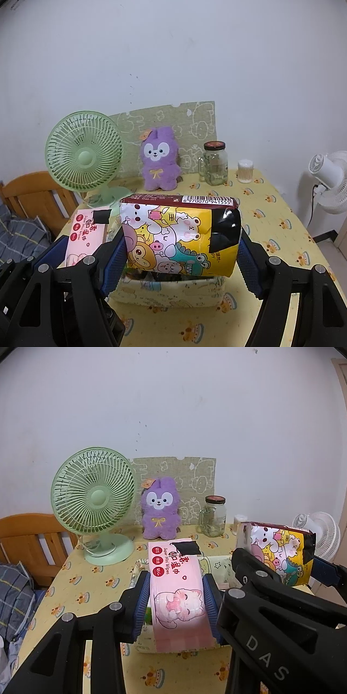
Which is more close to camera, the spot at (45,188) or the yellow cartoon-print snack bag at pixel (181,236)?
A: the yellow cartoon-print snack bag at pixel (181,236)
B: the spot at (45,188)

A

Could you check if the spot at (72,146) is closer to the camera than 20 centimetres?
A: Yes
B: No

B

Quick one: depth of the spot at (124,183)?
A: 66.9 centimetres
B: 101.9 centimetres

A

When you look at this picture and think about how far things are from the camera, which would you say is nearer, the spot at (182,303) or the spot at (134,115)?
A: the spot at (134,115)
B: the spot at (182,303)

B

